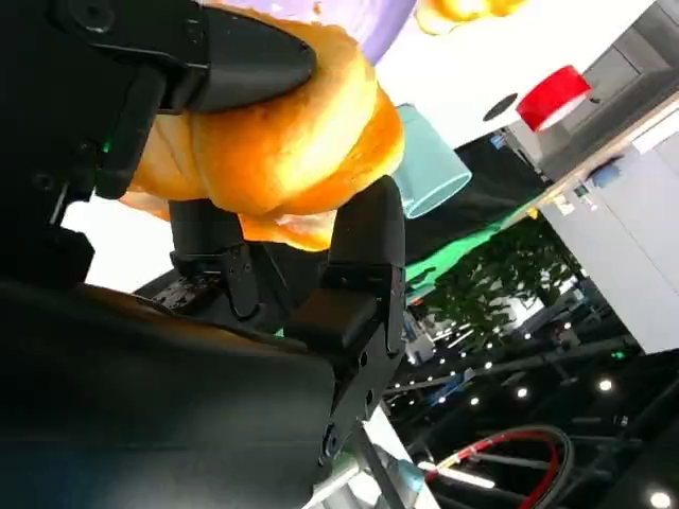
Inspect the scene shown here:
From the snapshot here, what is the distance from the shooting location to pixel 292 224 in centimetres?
13.7

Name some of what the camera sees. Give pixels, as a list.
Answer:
- bun (281,139)
- mug (430,163)

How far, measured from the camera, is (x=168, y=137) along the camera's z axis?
0.312 feet
